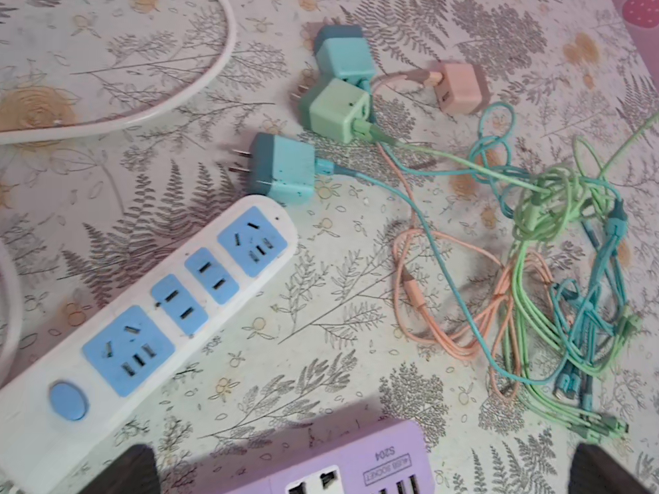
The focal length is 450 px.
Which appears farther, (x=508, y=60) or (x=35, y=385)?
(x=508, y=60)

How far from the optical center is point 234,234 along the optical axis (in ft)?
0.948

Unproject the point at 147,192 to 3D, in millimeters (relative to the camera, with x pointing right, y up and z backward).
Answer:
(-119, 35, -305)

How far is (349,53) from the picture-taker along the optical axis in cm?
36.1

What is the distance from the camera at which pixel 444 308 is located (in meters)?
0.360

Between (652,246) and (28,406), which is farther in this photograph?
(652,246)

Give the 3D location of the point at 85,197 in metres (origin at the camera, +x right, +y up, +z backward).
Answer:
(-0.150, 0.030, -0.292)

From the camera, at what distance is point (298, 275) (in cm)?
32.7

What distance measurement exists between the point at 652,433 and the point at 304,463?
0.345 metres

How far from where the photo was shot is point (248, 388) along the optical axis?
0.298 metres

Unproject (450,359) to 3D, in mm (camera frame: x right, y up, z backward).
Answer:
(96, -82, -351)

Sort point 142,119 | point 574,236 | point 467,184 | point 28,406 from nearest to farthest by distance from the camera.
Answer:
1. point 28,406
2. point 142,119
3. point 467,184
4. point 574,236

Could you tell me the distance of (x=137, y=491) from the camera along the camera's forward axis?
9.0 cm

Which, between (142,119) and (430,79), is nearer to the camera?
(142,119)

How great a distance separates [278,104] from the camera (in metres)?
0.355

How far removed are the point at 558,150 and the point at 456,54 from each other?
0.490 feet

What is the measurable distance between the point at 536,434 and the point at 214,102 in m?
0.354

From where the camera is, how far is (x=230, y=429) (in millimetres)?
288

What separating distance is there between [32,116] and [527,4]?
52.2 cm

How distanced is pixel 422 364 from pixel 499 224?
14.8cm

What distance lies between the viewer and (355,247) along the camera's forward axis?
0.346 metres

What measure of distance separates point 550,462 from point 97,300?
35.1 cm

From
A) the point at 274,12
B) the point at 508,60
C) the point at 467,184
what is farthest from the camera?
the point at 508,60
